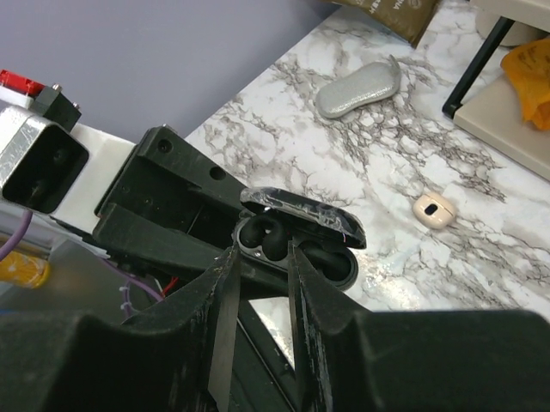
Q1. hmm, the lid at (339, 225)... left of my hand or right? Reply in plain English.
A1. From what I can see, right.

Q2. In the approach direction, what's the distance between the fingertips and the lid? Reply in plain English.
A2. Around 20 mm to go.

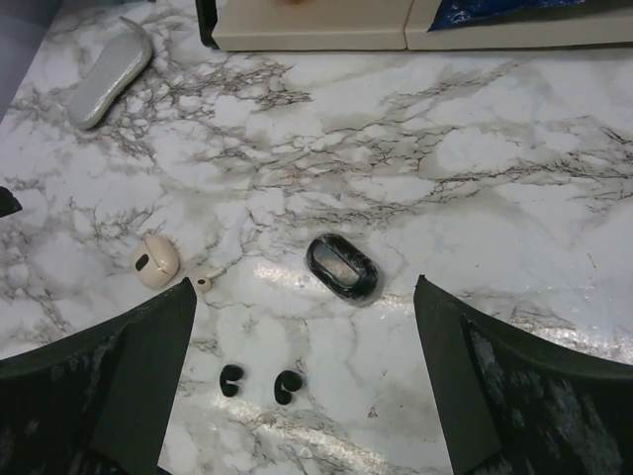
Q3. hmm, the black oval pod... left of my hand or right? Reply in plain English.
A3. From what I can see, right.

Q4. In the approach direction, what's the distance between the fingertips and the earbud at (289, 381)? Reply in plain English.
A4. Around 33 mm to go.

